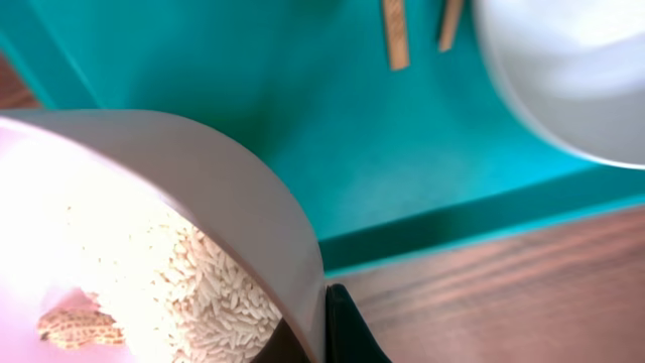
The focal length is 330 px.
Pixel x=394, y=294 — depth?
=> Approximately 7.8 inches
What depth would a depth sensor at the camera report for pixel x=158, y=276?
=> Approximately 4.4 inches
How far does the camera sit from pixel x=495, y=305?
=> Approximately 7.6 inches
